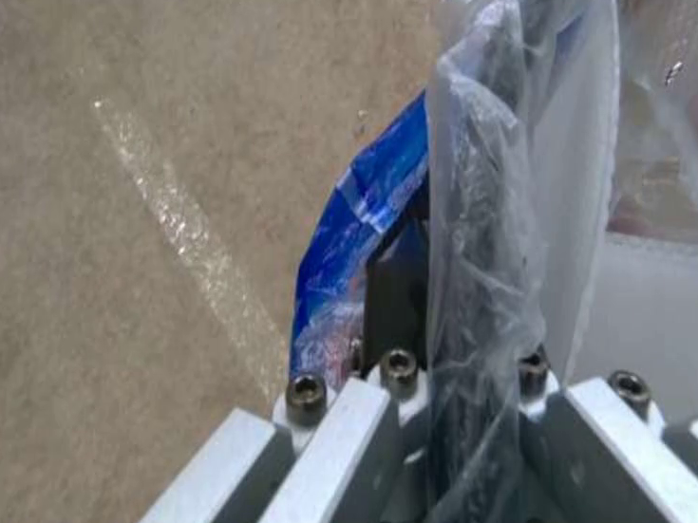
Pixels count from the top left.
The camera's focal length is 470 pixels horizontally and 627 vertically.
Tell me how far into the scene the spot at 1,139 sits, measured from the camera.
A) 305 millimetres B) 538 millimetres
B
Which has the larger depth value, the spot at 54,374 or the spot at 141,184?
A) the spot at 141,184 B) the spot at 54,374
A
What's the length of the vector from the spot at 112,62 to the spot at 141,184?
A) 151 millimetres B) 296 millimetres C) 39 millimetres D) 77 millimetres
A
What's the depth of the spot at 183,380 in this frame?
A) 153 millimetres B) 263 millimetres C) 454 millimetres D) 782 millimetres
C
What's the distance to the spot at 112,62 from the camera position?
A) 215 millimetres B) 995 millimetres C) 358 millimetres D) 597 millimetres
D
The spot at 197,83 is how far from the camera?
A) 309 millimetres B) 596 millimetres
B
